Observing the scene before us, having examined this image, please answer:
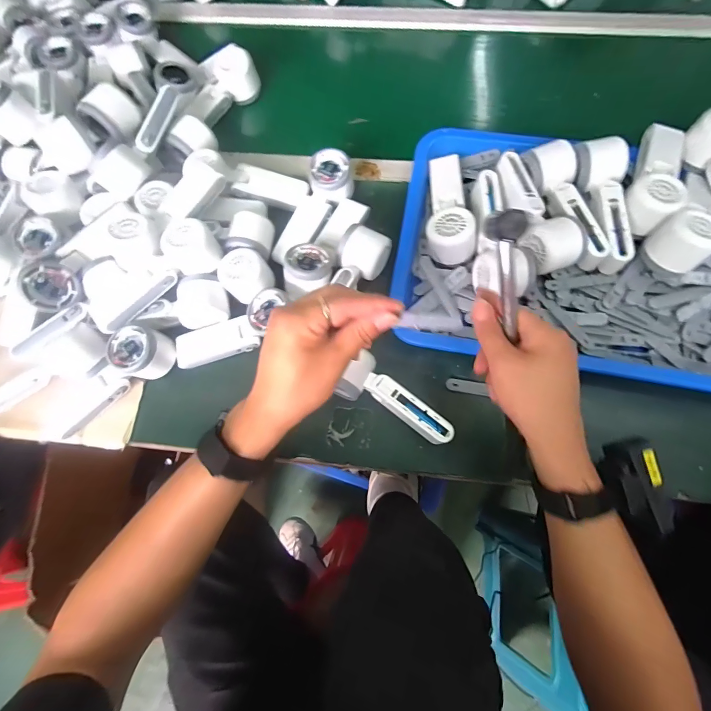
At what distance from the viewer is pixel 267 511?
115.5 centimetres

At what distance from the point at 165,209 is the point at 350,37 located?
64.9cm

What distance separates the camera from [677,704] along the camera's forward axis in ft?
0.837

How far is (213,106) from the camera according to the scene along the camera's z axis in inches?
22.87

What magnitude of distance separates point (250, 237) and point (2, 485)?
2.024 feet

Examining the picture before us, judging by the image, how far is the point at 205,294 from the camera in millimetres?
453

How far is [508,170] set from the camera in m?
0.464

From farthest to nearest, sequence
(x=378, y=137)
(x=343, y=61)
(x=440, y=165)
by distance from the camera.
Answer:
1. (x=343, y=61)
2. (x=378, y=137)
3. (x=440, y=165)

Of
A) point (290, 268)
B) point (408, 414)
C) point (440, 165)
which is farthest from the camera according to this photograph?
point (440, 165)

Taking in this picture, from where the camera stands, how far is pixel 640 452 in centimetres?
29.3

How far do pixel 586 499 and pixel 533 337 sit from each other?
0.132m

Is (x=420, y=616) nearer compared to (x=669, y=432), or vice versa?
(x=669, y=432)

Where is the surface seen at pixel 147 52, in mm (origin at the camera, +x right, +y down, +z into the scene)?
(-352, -511, 617)

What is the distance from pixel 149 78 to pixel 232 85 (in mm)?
139

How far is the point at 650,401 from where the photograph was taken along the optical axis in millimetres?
453

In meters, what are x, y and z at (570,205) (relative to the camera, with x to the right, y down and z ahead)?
(0.254, -0.177, 0.432)

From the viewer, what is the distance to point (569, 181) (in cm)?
45.4

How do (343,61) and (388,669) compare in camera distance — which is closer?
(388,669)

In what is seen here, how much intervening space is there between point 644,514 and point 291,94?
2.968 ft

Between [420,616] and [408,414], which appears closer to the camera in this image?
[408,414]

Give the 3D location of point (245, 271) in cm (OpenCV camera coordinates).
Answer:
(-13.8, -10.5, 45.7)

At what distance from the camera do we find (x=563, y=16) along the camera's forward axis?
0.657m

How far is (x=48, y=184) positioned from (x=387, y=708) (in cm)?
79.3
